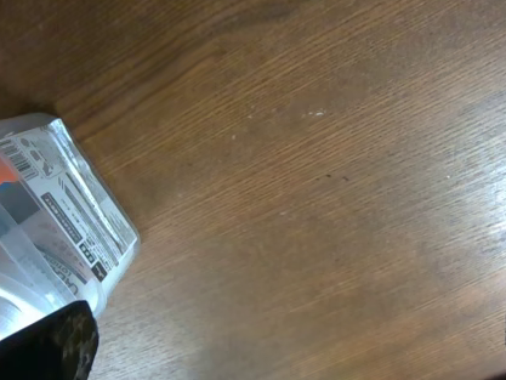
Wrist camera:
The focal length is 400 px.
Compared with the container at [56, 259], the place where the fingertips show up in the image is lower.
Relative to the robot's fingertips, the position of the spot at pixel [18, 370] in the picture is lower.
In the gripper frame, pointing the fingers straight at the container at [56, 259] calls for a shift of 112 millimetres to the left and 43 millimetres down.
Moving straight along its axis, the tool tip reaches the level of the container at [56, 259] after 84 millimetres.
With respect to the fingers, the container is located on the left.
